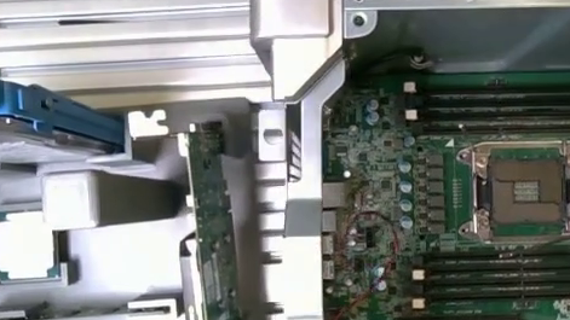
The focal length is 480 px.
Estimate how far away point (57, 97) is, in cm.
26.3
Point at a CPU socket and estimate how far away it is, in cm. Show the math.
Location: (529, 191)
Edge pixels: (526, 141), (528, 241)
Size in pixels = √((528 - 526)² + (241 - 141)²) = 100 px
Physical size ≈ 7.6 cm
Depth = focal length · physical size / size in pixels = 480 · 7.6 / 100 = 36.5 cm
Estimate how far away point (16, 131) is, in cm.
24.5
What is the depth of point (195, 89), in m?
0.382
